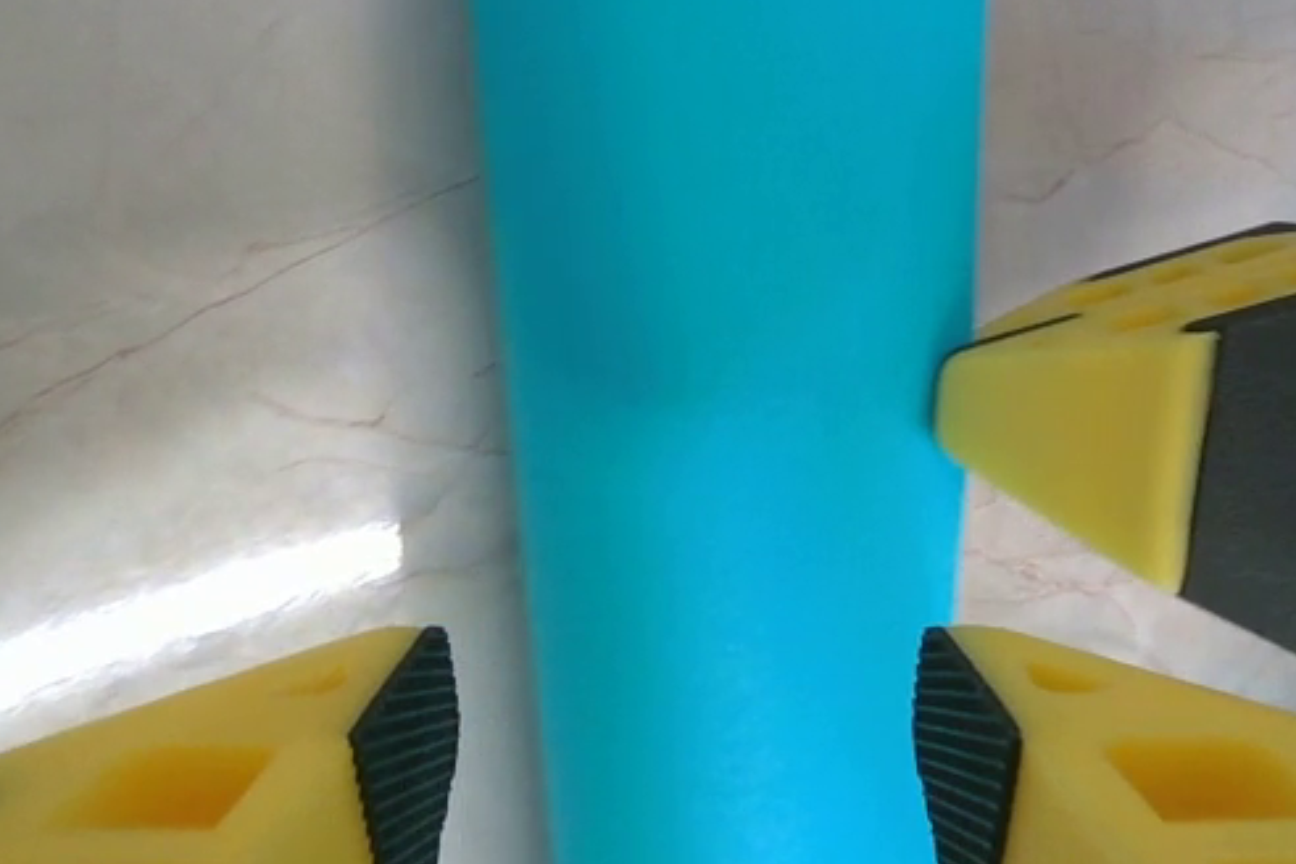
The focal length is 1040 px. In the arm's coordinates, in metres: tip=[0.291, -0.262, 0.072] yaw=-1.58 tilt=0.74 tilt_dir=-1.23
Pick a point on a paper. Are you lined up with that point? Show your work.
Paper: pixel (730, 312)
Going straight down, the gripper lands at: (407, 493)
Error right in the picture: about 0.033 m
Error up in the picture: about 0.024 m
Picture right, in the arm's axes = (cos(yaw), sin(yaw)) = (cos(-1.58), sin(-1.58)) = (-0.009, -1.000)
Picture up, in the arm's axes = (-sin(yaw), cos(yaw)) = (1.000, -0.009)
Move = error right * picture right + error up * picture up = 0.033 * (-0.009, -1.000) + 0.024 * (1.000, -0.009) = (0.024, -0.033) m
Target = tip + move = (0.291, -0.262) + (0.024, -0.033) = (0.315, -0.295) m
Distance to move = sqrt(0.024^2 + (-0.033)^2) = 0.041 m
Lined up (within 0.02 m)? 0.041 >= 0.02, so no
